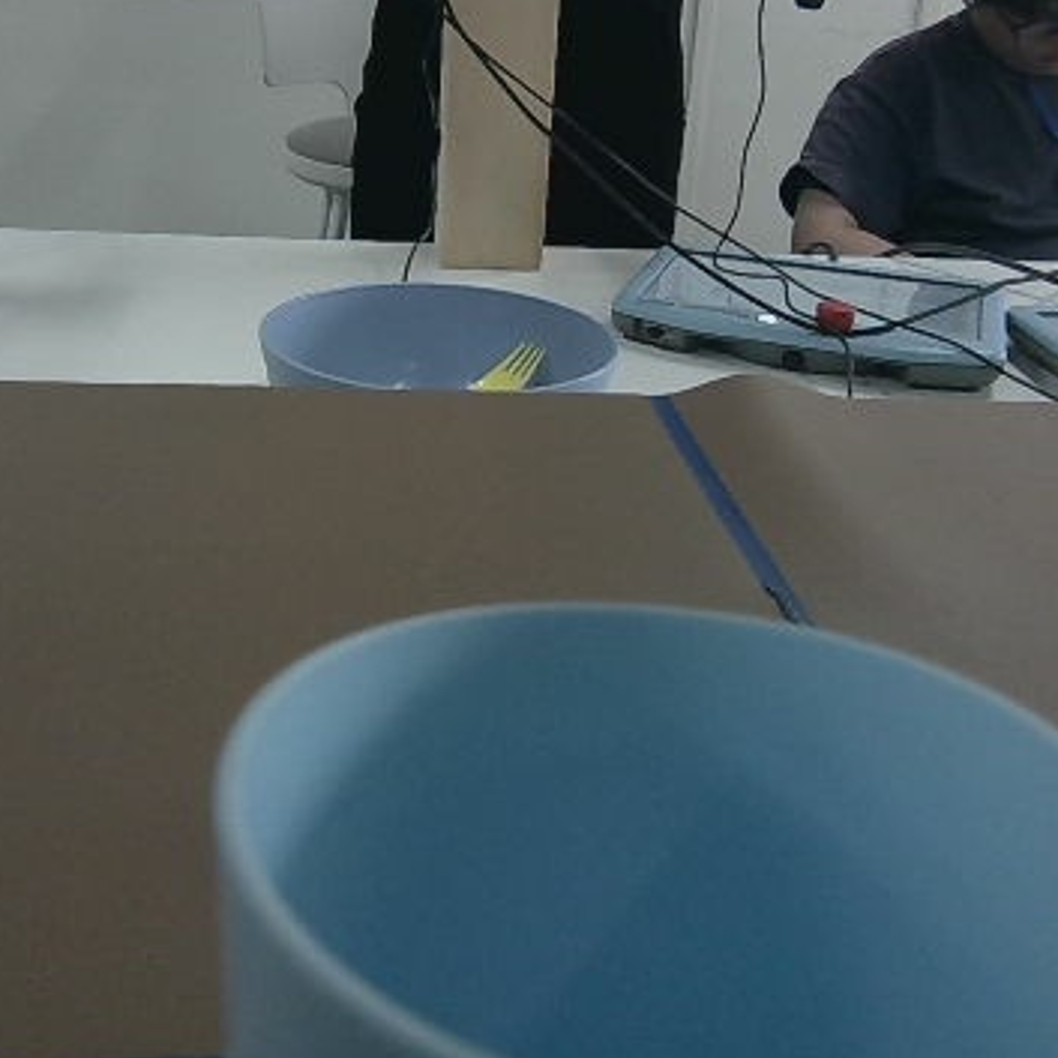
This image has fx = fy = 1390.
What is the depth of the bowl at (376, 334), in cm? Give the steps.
Physical span ≈ 19.5 cm
Edge pixels: (262, 333), (615, 339)
Span in pixels = sqrt((615 - 262)^2 + (339 - 333)^2) = 353 px
Depth = focal length * physical span / span in pixels = 1390 * 19.5 / 353 = 76.8 cm
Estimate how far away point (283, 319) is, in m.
0.768
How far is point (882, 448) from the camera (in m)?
0.626
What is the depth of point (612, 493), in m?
0.562
